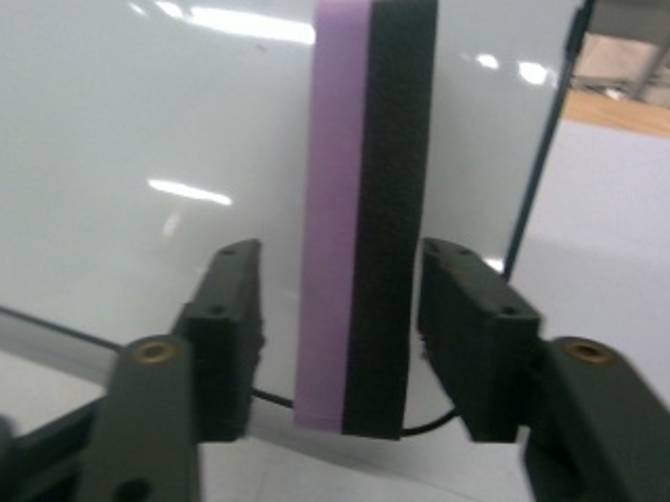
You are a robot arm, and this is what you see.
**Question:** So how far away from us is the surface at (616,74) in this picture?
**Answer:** 149.4 cm

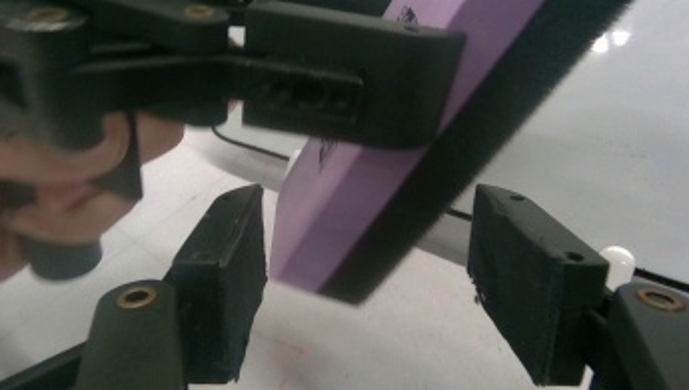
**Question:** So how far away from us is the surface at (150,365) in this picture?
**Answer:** 6.4 cm

